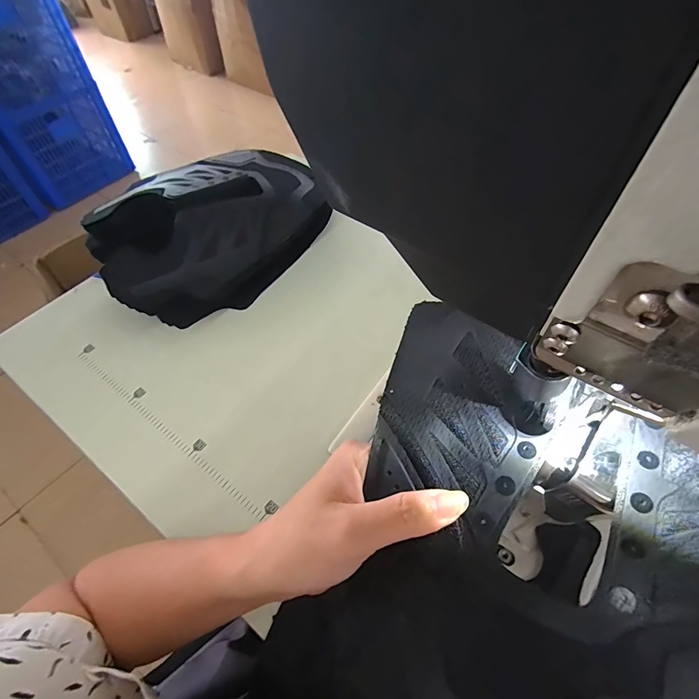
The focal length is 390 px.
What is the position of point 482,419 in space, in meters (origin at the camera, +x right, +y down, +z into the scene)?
(0.068, 0.036, 0.198)

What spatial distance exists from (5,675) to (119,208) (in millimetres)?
457

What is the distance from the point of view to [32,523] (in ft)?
3.58

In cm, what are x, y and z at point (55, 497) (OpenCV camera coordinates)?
(-83.9, 42.4, 111.9)

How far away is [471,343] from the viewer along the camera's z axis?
0.23 meters

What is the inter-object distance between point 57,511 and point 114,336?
3.130 feet

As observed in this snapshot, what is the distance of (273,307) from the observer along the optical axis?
51.2 cm

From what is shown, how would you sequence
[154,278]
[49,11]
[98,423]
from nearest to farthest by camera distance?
[98,423] < [154,278] < [49,11]

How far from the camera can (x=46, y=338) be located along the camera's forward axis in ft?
1.57

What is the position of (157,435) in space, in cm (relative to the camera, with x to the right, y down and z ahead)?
(-19.7, 8.8, 40.4)

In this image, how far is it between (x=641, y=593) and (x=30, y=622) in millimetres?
320

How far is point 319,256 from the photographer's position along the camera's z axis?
557mm

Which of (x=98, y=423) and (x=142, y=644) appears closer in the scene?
(x=142, y=644)

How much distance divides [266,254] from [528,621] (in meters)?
0.43

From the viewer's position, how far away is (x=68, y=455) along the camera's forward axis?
3.843ft

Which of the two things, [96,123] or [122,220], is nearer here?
[122,220]

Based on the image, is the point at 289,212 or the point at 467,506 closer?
the point at 467,506

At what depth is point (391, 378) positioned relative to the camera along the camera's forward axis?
22.1 cm

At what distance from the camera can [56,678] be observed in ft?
0.67

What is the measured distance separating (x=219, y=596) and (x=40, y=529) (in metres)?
1.26

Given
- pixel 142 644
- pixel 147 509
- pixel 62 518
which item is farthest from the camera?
pixel 62 518

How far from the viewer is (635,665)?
149mm
